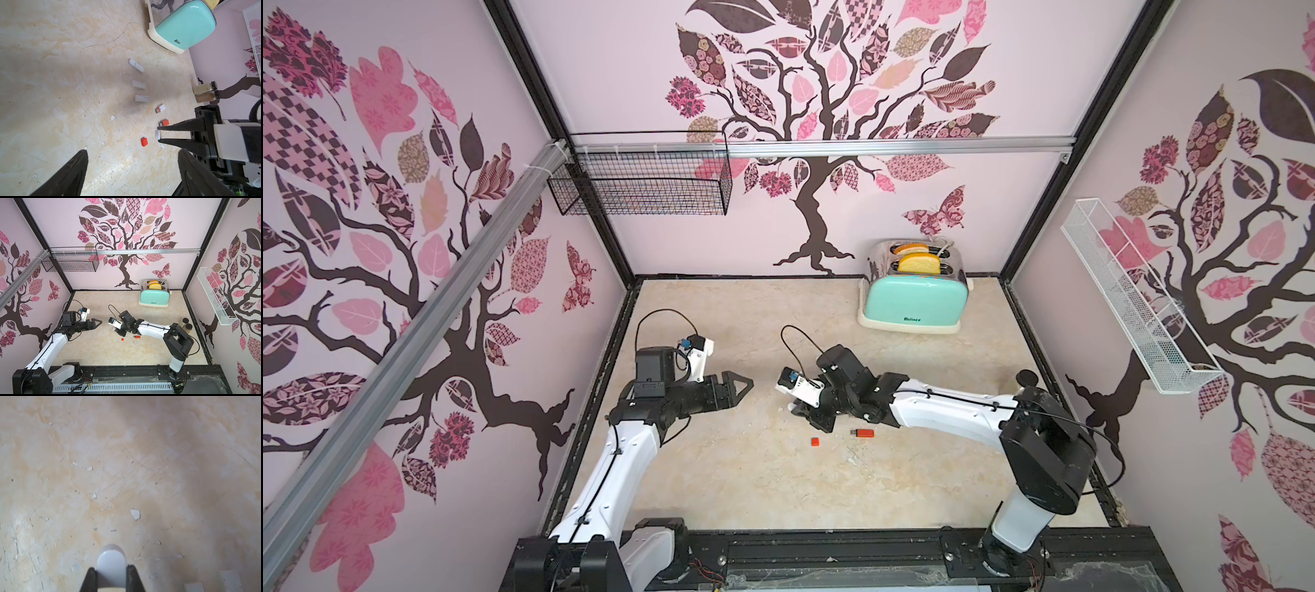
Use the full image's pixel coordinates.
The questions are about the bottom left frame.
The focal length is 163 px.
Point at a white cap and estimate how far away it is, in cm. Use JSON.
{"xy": [111, 557], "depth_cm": 9.0}
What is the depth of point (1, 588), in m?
0.174
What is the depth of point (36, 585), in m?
0.175
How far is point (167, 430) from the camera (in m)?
0.238
